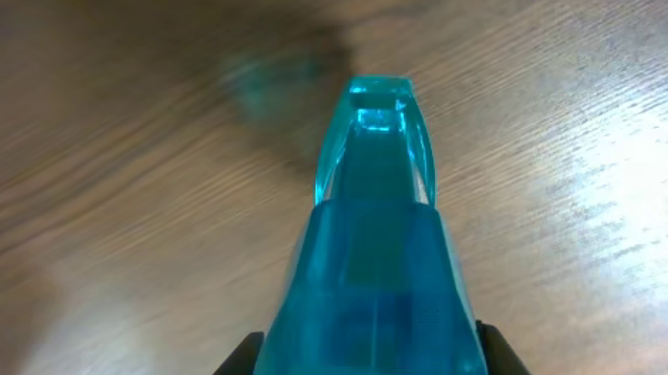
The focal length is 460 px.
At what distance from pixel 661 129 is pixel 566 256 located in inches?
2.90

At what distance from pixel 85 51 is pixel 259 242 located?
119mm

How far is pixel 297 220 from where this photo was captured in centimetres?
23.4

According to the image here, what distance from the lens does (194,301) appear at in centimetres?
26.2

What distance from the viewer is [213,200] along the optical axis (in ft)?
0.763

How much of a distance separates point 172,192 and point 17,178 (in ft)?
0.262

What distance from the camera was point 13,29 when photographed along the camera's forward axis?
20.3 centimetres

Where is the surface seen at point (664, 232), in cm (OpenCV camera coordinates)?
(16.3, 2.2, 22.1)

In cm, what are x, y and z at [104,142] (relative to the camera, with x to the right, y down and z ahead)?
(-11.0, -2.1, 22.3)

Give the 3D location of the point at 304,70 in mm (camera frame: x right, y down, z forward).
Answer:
(-12, -51, 201)

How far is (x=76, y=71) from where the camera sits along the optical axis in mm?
209

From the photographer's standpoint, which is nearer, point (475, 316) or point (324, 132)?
point (324, 132)

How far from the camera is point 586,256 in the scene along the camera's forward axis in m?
0.231

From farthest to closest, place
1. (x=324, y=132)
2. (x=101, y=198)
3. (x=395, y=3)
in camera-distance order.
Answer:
(x=101, y=198), (x=324, y=132), (x=395, y=3)

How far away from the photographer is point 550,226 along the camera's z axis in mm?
225

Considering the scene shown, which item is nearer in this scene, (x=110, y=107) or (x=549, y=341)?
(x=110, y=107)

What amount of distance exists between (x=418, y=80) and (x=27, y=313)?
0.857 feet

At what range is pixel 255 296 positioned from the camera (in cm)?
25.7

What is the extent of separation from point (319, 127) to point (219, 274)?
0.335ft

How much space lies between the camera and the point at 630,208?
217mm

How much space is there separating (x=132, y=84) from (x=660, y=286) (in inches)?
11.04

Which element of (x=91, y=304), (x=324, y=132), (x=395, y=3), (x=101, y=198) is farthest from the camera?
(x=91, y=304)

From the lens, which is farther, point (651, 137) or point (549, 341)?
point (549, 341)
